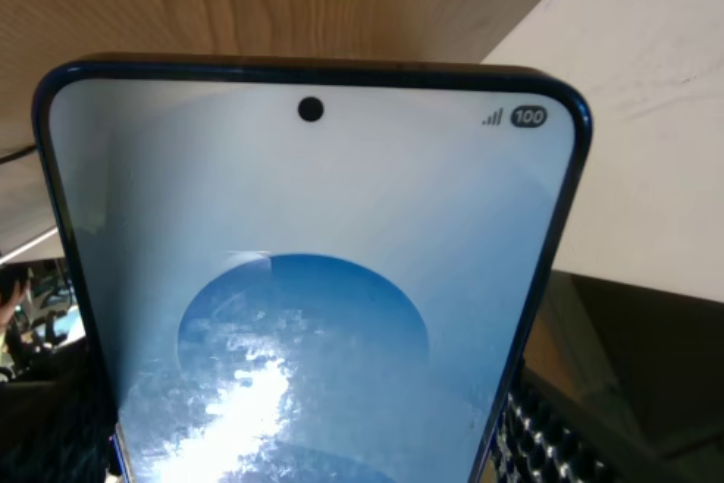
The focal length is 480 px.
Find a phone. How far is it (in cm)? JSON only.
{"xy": [313, 204], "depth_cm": 6.9}
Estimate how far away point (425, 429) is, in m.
0.090
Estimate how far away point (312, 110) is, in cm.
6.2
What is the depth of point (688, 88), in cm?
39.6
